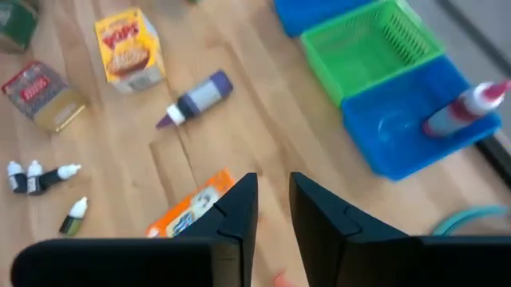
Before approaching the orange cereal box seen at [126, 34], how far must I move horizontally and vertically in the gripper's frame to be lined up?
Shift 7.9 inches left and 2.8 inches up.
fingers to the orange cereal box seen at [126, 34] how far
About 15.1 inches straight-line.
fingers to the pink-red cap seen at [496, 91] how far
About 10.9 inches straight-line.
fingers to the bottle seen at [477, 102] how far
About 10.9 inches straight-line.
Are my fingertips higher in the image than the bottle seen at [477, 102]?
No.
